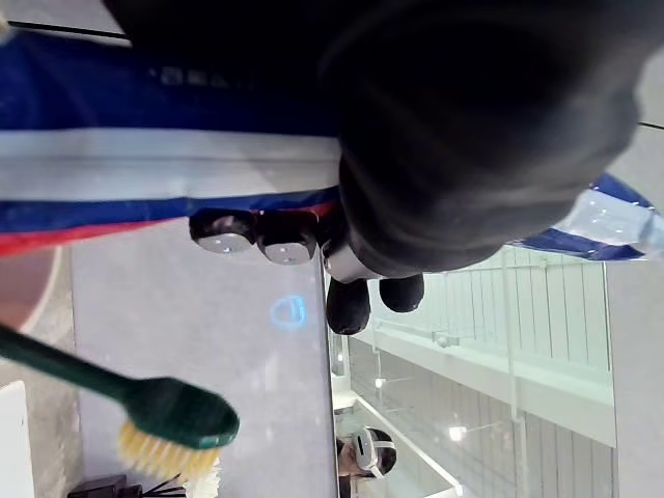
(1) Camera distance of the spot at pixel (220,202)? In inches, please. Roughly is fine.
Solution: 3 in
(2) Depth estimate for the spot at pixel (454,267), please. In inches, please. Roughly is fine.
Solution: 3 in
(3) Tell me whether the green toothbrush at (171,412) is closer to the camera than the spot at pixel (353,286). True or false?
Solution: True
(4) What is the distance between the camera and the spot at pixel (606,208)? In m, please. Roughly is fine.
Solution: 0.11 m
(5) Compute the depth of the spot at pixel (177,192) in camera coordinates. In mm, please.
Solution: 62 mm
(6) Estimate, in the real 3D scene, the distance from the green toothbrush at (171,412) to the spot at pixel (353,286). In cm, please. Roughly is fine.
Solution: 7 cm
